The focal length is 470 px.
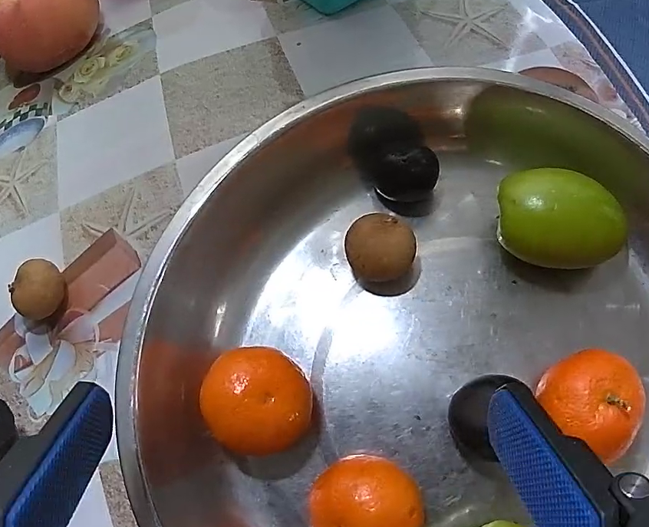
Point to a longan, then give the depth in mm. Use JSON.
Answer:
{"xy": [380, 248], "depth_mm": 160}

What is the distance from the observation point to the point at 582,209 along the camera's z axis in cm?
14.5

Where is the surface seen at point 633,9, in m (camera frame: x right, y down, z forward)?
(0.197, -0.156, 0.216)

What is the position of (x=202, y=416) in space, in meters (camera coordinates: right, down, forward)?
(-0.043, 0.055, 0.158)

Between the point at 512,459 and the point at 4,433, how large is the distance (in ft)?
0.560

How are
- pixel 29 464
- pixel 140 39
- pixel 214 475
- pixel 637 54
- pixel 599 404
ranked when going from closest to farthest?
pixel 29 464 → pixel 599 404 → pixel 214 475 → pixel 637 54 → pixel 140 39

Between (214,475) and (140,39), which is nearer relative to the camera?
(214,475)

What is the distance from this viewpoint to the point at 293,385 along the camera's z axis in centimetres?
14.3

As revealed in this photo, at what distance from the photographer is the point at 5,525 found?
0.056 metres

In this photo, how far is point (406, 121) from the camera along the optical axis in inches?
6.96

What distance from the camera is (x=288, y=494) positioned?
0.501 ft

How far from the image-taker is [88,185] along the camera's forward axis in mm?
206

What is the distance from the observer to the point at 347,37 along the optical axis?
223 mm

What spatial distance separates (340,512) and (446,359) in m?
0.068

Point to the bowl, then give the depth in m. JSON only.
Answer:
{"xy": [135, 365], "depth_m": 0.143}

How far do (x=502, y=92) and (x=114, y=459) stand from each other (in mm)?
211

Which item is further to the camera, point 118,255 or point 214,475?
point 118,255

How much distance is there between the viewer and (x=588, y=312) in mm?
162

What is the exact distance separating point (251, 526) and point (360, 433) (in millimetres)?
51
